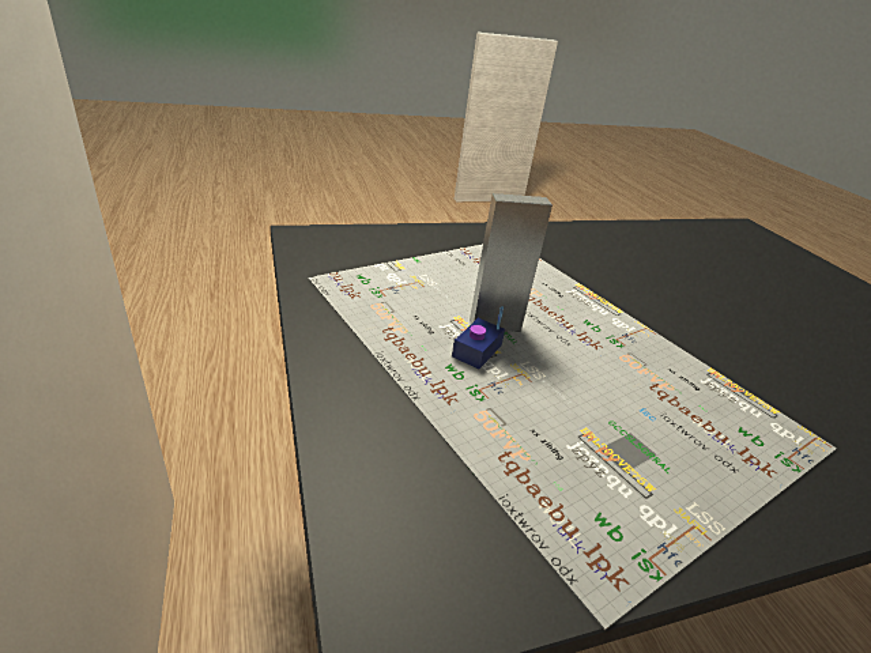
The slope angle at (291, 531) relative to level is 0°.
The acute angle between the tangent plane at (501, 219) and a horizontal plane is 90°.
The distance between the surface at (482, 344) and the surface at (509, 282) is 98 mm.
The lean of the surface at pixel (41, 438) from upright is 0°.
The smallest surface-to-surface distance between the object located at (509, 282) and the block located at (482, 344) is 9 mm.
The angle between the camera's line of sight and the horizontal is 34°.
